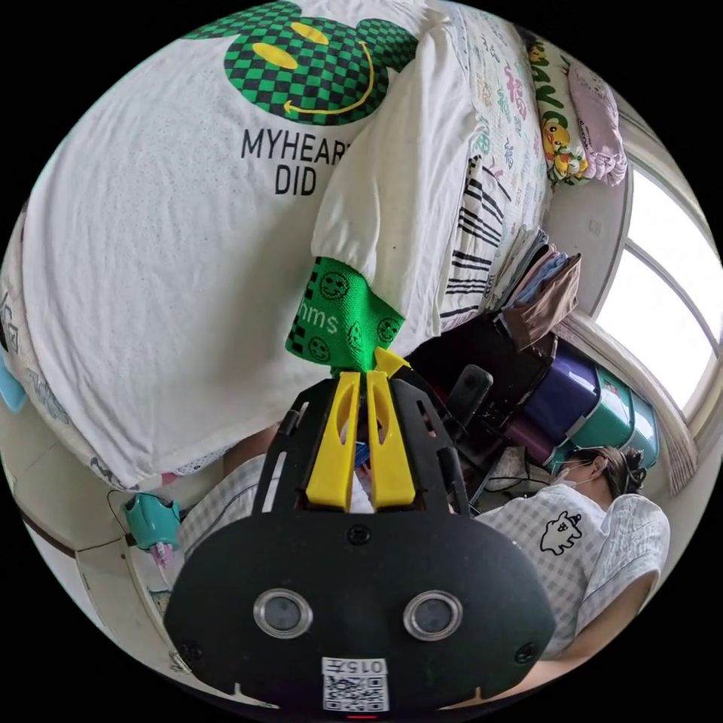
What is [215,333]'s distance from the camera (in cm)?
14.0

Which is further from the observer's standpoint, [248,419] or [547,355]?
[547,355]

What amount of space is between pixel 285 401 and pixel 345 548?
204 millimetres

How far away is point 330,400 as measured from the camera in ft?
0.324

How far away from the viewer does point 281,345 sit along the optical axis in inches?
7.44

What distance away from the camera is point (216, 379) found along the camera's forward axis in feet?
0.519

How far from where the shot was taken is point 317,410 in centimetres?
9.3

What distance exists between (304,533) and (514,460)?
1.132 metres

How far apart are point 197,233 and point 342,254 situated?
0.104 m

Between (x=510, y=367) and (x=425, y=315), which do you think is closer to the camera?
(x=425, y=315)

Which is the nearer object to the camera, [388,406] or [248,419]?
[388,406]

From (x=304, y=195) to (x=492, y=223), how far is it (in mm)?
431

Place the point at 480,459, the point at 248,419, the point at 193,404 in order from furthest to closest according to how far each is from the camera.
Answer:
the point at 480,459, the point at 248,419, the point at 193,404

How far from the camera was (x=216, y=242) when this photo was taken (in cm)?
10.7

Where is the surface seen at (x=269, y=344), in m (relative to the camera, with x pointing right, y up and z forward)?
(-0.085, 0.022, 0.180)

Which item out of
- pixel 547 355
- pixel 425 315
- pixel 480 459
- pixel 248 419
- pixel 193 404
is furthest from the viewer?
pixel 480 459

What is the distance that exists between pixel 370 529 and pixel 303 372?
19.5 cm

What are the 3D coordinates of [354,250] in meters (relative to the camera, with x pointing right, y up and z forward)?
(-0.006, 0.086, 0.141)

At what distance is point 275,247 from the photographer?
0.138 meters

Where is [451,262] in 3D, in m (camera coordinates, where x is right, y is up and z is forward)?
(0.147, 0.177, 0.309)

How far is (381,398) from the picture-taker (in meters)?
0.103

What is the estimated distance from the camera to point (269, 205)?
11.5 cm

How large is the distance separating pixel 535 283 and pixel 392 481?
76.2 cm
